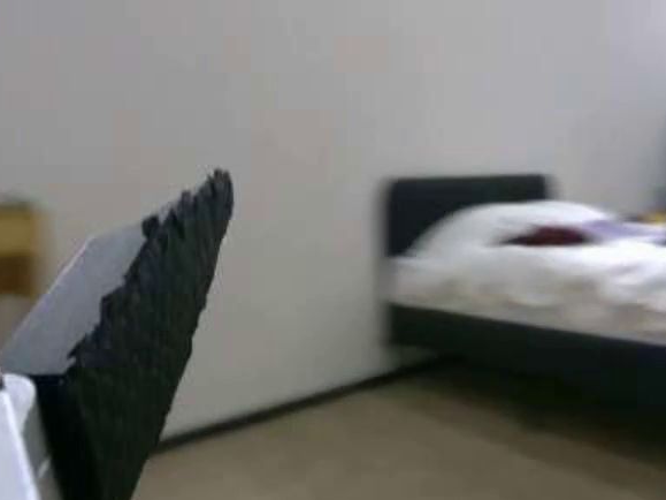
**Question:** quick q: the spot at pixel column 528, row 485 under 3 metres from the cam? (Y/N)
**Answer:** Y

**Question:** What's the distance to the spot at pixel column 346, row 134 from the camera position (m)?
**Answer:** 3.00 metres or so.

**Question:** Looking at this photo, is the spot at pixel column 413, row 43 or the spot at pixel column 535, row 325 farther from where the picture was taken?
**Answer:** The spot at pixel column 413, row 43 lies farther out.

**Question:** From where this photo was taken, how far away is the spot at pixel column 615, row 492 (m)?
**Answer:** Looks like 1.72 metres.

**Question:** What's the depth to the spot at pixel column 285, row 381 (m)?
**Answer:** The depth is 2.82 metres.

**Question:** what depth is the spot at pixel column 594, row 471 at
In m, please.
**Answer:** About 1.87 metres from the camera.

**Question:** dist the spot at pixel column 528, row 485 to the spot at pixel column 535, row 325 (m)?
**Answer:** It's about 0.53 metres.

